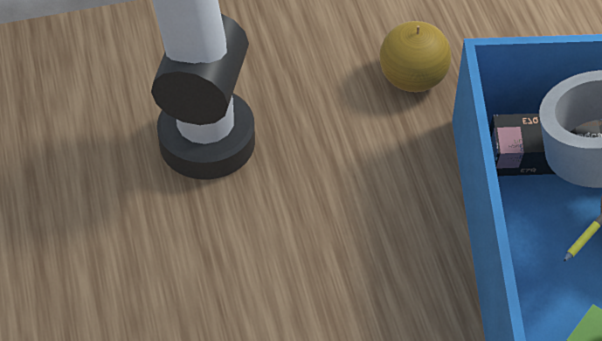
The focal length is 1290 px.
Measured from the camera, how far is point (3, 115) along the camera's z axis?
51.58 inches

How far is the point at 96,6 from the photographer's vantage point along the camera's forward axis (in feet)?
4.77

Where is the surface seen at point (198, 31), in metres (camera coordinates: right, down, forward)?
(-0.089, -0.122, 1.126)

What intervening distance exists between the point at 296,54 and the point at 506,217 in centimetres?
29.1

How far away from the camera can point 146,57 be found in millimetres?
1360

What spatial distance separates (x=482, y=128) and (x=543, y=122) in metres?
0.06

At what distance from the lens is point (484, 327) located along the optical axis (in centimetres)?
115.4

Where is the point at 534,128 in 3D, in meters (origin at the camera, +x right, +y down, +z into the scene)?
(0.221, -0.039, 1.230)

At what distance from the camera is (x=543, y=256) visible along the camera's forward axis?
3.948 feet

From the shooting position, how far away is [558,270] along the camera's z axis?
3.917 ft

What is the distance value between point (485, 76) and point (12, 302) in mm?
491

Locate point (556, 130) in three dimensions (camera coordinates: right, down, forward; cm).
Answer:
(22.5, -3.5, 114.4)

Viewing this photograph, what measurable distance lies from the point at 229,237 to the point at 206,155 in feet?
0.27

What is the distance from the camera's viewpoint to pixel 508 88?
125.8 cm

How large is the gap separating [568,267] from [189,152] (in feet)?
1.22

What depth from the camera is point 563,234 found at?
3.997 ft

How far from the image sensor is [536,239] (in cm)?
121.5
